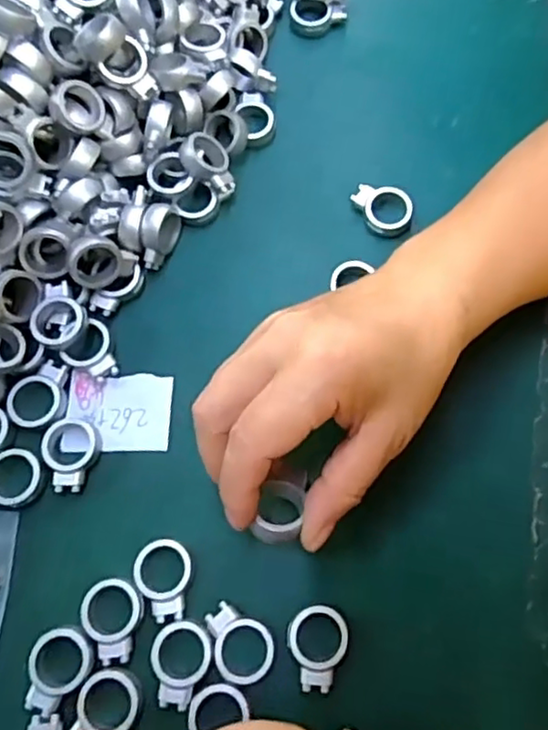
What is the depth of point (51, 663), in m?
0.28
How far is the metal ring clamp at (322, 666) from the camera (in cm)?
28.1
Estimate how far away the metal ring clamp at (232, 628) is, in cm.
28.0
